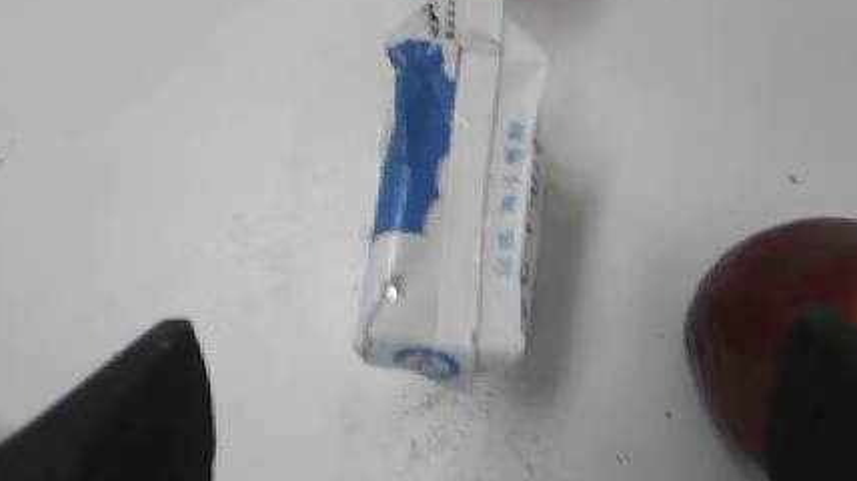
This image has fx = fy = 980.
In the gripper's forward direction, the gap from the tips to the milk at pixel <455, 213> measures 0.056m.
